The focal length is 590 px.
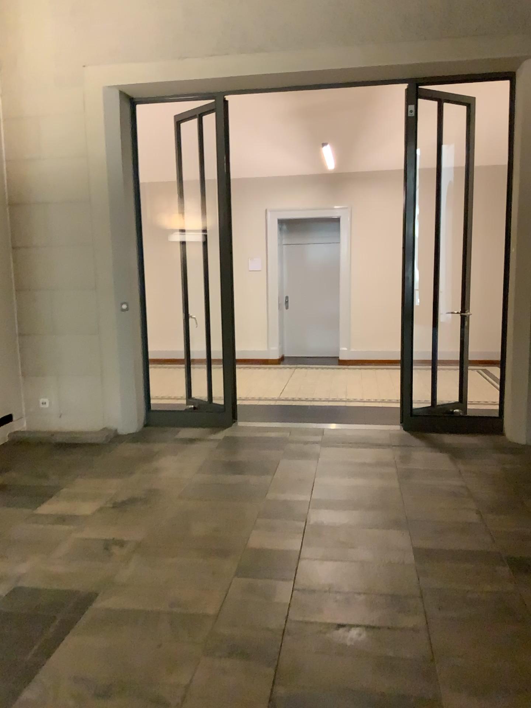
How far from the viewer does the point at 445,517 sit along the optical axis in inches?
139

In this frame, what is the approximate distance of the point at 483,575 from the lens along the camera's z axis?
9.42 ft

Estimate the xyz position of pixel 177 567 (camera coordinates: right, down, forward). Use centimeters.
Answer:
(-45, 114, 304)

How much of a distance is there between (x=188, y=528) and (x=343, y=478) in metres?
1.25

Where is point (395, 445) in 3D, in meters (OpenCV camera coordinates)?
(1.10, 0.83, 4.94)

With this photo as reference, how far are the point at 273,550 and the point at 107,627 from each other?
0.98 meters

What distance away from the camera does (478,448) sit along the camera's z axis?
4785 mm

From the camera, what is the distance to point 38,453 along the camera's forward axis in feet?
16.1

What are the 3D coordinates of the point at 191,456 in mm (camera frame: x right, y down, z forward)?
(-597, 894, 4777)

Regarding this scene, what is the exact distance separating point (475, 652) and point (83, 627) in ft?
5.37

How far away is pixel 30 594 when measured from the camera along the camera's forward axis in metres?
2.82

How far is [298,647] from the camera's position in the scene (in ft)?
7.81

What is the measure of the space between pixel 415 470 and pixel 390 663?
2.19 metres

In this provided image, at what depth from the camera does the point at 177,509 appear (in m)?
3.76

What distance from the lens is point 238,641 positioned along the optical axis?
243cm

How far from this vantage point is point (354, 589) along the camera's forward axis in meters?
2.78

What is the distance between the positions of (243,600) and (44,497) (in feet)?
6.24
